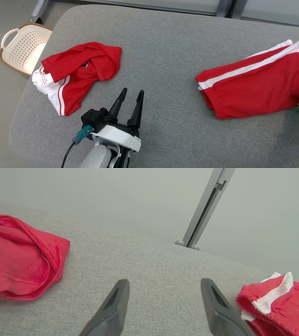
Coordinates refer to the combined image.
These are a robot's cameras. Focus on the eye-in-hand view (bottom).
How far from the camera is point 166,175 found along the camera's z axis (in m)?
0.62

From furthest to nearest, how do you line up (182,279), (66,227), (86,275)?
(66,227) > (182,279) > (86,275)

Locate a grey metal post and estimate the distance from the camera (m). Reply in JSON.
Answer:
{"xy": [213, 193], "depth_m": 0.664}

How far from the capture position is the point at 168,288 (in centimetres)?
25.0

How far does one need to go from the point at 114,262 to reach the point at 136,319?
10.5 centimetres

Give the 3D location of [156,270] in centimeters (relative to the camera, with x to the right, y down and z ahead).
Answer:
(1.1, 2.9, 28.2)

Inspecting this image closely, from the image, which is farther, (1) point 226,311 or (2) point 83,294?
(2) point 83,294

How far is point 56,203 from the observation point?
68.4 cm

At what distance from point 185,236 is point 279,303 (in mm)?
543

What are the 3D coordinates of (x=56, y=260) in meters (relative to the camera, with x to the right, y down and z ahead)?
(-0.105, 0.010, 0.216)

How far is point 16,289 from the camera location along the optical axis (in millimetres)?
162

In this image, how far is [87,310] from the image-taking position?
18.7 centimetres

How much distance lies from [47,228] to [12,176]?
473 mm

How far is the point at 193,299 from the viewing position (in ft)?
0.80

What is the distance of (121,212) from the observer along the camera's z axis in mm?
695

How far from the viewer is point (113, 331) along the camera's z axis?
7.7 centimetres

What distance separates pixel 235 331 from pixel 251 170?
698mm

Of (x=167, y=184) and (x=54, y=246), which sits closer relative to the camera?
(x=54, y=246)
